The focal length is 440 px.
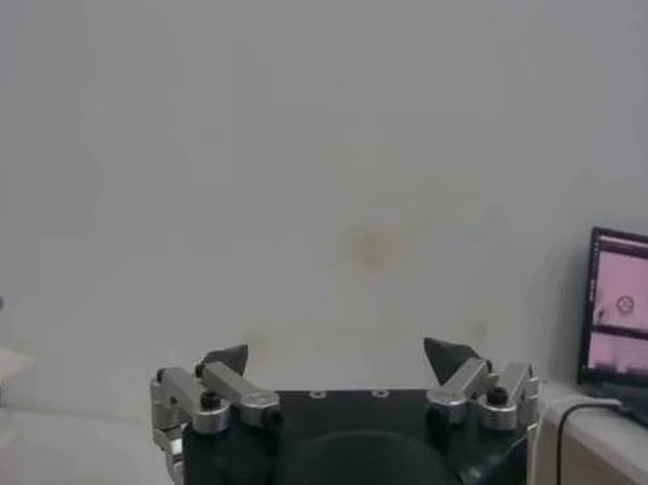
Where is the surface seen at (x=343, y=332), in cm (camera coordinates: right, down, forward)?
(3.0, 13.9, 67.2)

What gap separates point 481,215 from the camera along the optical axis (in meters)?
0.69

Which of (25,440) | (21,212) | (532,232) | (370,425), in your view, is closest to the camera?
(370,425)

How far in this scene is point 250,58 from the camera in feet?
2.15

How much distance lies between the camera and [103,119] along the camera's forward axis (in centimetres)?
63.9

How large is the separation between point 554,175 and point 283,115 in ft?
1.45

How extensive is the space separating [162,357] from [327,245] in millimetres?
297

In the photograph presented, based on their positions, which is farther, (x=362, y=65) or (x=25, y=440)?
(x=362, y=65)

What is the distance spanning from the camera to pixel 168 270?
64.5cm

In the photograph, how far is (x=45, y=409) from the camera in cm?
62.3

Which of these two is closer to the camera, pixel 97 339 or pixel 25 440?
pixel 25 440

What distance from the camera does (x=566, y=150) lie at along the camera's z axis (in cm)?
70.3

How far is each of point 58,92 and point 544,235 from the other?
2.537 ft

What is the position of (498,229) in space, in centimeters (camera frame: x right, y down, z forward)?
(27.6, -2.0, 69.5)

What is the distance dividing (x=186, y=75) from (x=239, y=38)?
9.6 centimetres

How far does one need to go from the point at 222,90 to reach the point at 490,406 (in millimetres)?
613

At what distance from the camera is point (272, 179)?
65.9 centimetres

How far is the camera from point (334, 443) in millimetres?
132

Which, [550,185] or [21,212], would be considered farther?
[550,185]

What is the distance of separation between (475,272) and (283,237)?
30.8cm

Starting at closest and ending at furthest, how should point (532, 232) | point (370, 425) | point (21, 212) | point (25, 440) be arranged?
point (370, 425) < point (25, 440) < point (21, 212) < point (532, 232)

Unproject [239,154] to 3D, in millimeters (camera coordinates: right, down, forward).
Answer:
(-126, -131, 654)

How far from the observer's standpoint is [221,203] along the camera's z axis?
65.2 cm
